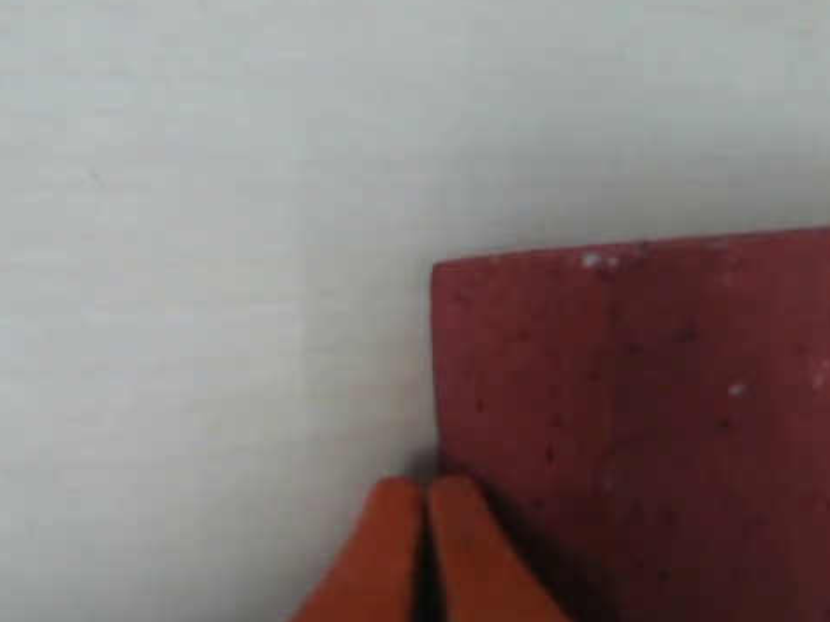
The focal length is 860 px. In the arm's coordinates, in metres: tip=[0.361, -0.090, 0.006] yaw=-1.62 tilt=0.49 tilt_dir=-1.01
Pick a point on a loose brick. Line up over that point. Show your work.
Loose brick: at (735, 498)
Going straight down, the gripper lands at: (395, 522)
Error right in the picture ~ 0.017 m
Error up in the picture ~ 0.015 m
Picture right, in the arm's axes = (cos(yaw), sin(yaw)) = (cos(-1.62), sin(-1.62)) = (-0.049, -0.999)
Picture up, in the arm's axes = (-sin(yaw), cos(yaw)) = (0.999, -0.049)
Move = error right * picture right + error up * picture up = 0.017 * (-0.049, -0.999) + 0.015 * (0.999, -0.049) = (0.014, -0.018) m
Target = tip + move = (0.361, -0.090) + (0.014, -0.018) = (0.375, -0.108) m
Length of the move = sqrt(0.014**2 + (-0.018)**2) = 0.023 m
Lined up before the move (within 0.02 m)? 0.023 >= 0.02, so no
